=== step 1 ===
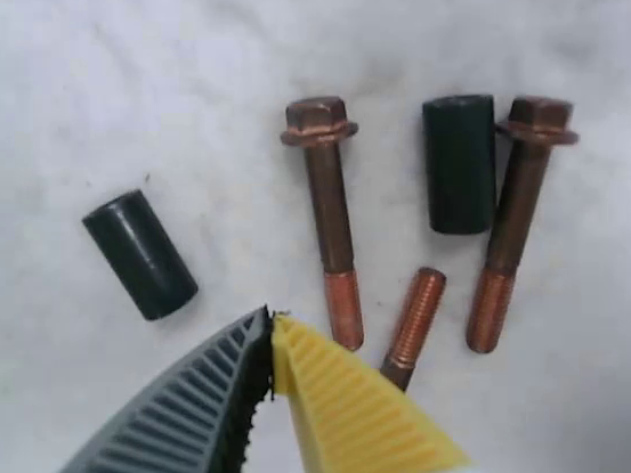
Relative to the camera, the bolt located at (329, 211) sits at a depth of 15 cm.
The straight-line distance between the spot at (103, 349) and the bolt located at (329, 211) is 9 cm.
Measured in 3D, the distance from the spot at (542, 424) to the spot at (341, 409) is 11 cm.
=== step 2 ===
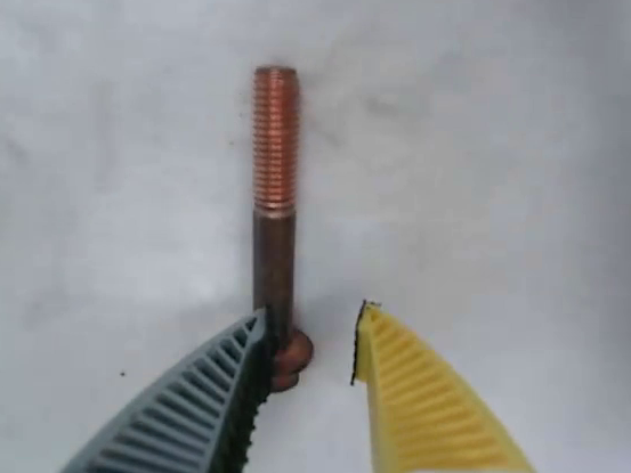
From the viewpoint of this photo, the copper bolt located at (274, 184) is 11 cm away.
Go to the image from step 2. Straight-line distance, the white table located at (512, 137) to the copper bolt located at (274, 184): 5 cm.
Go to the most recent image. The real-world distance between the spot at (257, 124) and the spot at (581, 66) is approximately 7 cm.
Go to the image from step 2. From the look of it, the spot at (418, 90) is 11 cm from the camera.
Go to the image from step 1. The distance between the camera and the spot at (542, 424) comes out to 18 cm.
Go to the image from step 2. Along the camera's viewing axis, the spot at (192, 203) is 12 cm out.
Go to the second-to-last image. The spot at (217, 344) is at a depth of 11 cm.
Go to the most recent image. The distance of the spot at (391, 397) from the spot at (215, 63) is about 8 cm.
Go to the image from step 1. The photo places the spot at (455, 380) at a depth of 17 cm.
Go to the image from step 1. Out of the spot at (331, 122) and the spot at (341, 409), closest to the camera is the spot at (341, 409).
